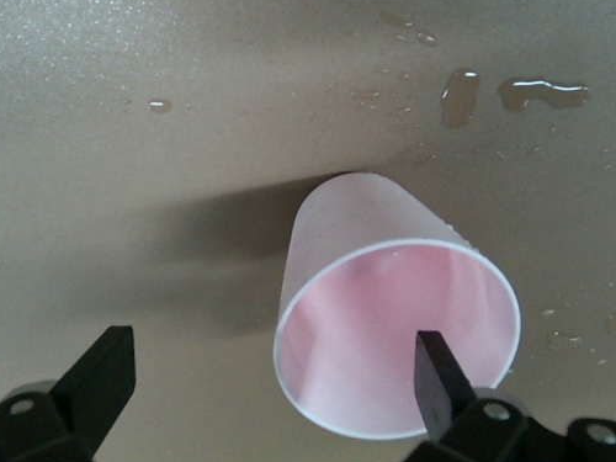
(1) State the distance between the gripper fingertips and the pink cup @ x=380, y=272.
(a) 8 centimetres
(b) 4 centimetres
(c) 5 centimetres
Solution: (a) 8 centimetres
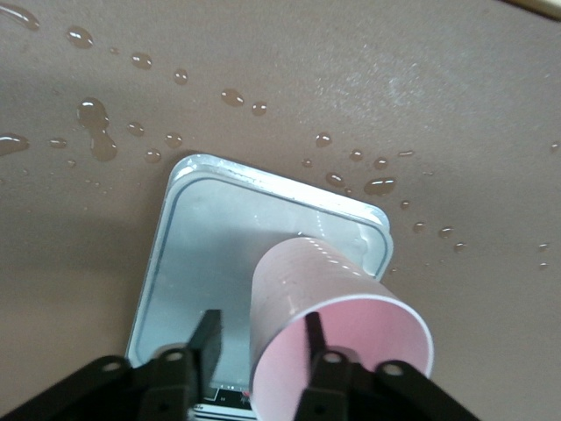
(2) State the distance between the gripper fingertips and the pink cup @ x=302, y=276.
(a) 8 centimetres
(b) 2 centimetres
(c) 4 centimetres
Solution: (c) 4 centimetres
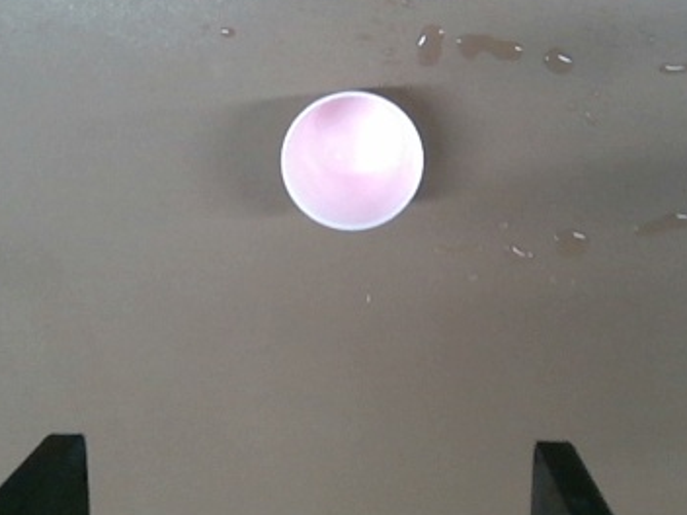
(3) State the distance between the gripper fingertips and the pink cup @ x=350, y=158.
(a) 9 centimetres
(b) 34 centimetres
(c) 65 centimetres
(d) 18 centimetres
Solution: (b) 34 centimetres
